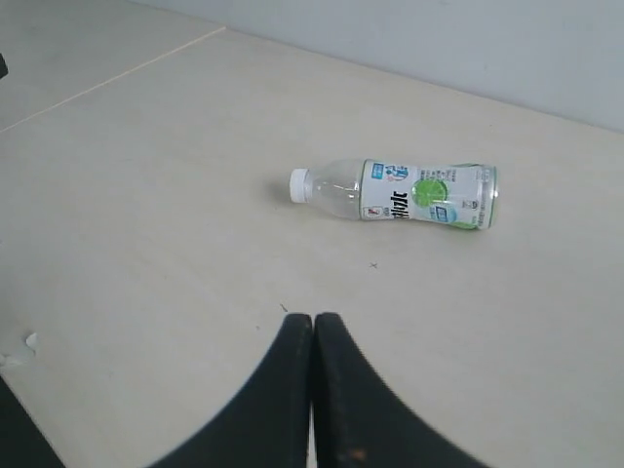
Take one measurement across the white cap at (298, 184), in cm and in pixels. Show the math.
Real span ≈ 3.9 cm
Edge pixels: (298, 202), (299, 169)
Span in the image = √((299 - 298)² + (202 - 169)²) = 33 px
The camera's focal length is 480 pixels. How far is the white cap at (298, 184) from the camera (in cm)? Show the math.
Distance from the camera = focal length · real span / span in the image = 480 · 3.9 / 33 = 56.7 cm
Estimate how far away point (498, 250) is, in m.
0.512
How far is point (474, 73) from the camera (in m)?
0.733
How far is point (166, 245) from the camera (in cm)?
56.8
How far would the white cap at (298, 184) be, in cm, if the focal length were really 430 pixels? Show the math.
Distance from the camera = focal length · real span / span in the image = 430 · 3.9 / 33 = 50.8 cm
